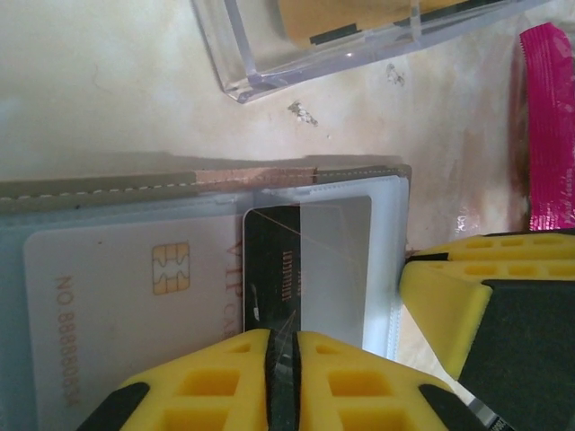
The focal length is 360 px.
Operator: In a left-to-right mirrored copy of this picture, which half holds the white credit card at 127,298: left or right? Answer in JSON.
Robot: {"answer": "right"}
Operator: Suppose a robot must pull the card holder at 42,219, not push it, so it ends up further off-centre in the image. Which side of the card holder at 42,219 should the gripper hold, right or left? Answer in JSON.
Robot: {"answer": "left"}
